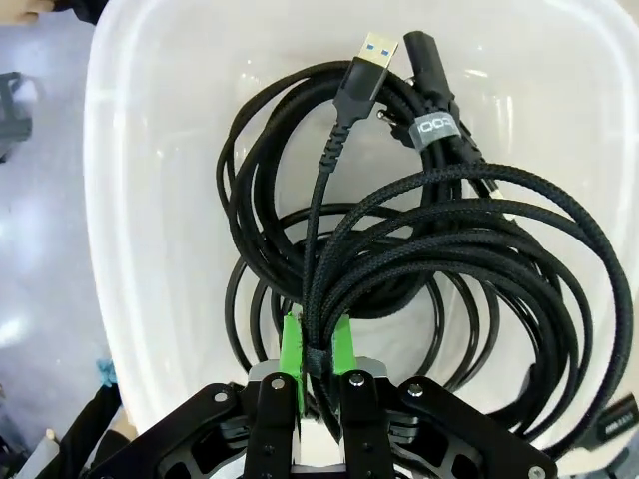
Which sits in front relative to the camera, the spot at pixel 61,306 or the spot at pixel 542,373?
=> the spot at pixel 542,373
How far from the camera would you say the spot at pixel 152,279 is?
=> 154 millimetres
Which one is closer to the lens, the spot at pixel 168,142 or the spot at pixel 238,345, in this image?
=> the spot at pixel 168,142
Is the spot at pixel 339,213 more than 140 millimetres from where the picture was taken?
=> yes
